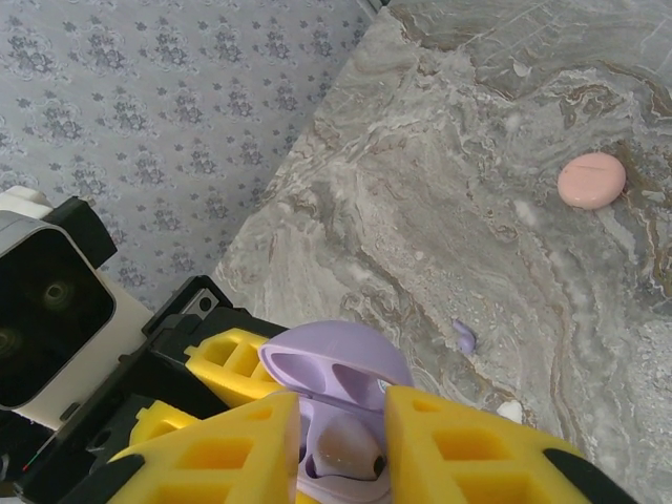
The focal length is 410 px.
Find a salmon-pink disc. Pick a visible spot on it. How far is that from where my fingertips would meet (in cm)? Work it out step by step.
Where the fingertips would meet: pixel (342, 407), depth ≈ 9.3 cm
Salmon-pink disc: pixel (590, 179), depth ≈ 33.5 cm
Ahead = object depth - fingertip depth = 33.5 - 9.3 = 24.2 cm
Right of the fingertips ≈ 20.8 cm
Down from the fingertips ≈ -9.6 cm
Straight-line distance = sqrt(ahead^2 + right^2 + down^2) = sqrt(24.2^2 + 20.8^2 + (-9.6)^2) = 33.3 cm
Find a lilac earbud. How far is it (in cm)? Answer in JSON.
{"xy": [345, 450], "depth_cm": 9.7}
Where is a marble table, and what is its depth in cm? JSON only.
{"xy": [441, 158], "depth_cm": 47.7}
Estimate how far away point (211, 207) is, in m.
0.73
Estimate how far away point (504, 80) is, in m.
0.46
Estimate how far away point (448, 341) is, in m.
0.38
